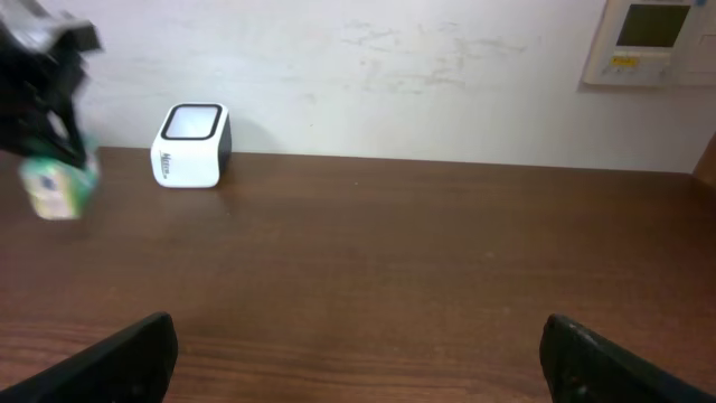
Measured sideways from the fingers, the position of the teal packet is 273 mm left.
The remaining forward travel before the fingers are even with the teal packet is 234 mm.
